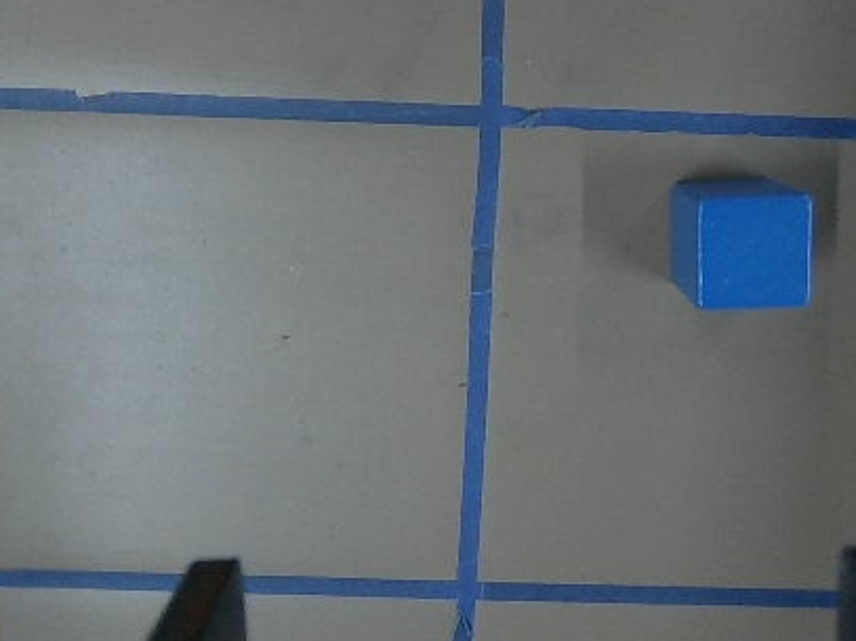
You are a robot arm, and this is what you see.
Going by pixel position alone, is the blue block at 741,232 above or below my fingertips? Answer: In the image, the blue block at 741,232 is above the fingertips.
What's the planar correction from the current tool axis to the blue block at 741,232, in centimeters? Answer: It's 10.4 centimeters to the right and 2.6 centimeters up in the gripper's frame.
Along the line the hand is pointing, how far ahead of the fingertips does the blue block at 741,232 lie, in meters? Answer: Still 0.256 meters.
